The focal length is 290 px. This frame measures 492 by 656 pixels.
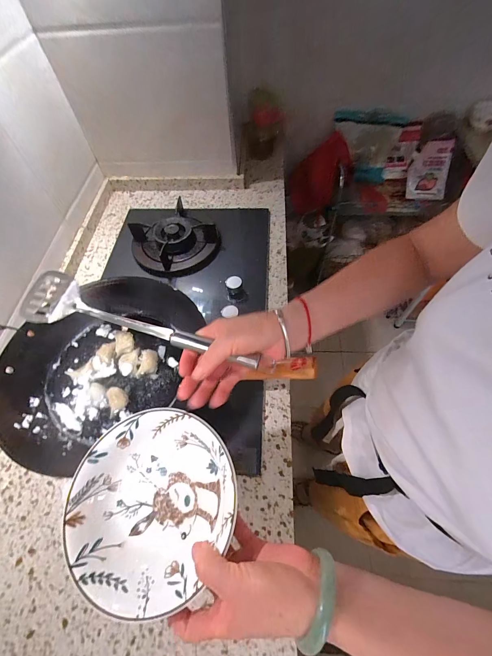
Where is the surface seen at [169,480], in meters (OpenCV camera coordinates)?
(-0.087, 0.173, 0.329)

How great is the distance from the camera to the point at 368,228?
1.302 m

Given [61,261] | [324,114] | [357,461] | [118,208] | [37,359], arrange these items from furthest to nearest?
[324,114], [118,208], [61,261], [37,359], [357,461]

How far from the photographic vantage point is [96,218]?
2.917ft

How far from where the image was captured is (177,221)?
815 mm

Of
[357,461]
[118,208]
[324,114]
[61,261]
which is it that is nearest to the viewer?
[357,461]

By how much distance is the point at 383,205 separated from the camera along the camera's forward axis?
109.4cm

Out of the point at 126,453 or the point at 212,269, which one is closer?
the point at 126,453

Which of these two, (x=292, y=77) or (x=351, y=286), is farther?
(x=292, y=77)

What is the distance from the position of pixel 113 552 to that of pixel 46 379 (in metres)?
0.355

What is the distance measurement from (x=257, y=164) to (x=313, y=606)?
1.095 metres

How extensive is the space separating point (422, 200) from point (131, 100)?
3.319 feet

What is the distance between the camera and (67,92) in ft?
2.456

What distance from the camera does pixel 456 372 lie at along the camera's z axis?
0.225 meters

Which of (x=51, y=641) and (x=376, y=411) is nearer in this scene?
(x=376, y=411)

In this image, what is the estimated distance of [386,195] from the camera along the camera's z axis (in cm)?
111.7

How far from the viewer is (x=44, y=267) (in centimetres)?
72.0

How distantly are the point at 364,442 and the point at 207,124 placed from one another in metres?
0.944

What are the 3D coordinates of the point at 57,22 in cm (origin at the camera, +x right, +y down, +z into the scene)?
(-42.7, -69.3, 65.7)

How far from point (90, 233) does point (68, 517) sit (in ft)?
2.578

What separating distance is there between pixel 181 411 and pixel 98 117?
903 millimetres

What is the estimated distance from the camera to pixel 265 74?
0.765m

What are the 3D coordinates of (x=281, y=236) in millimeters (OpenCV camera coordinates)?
(102, -267, 844)
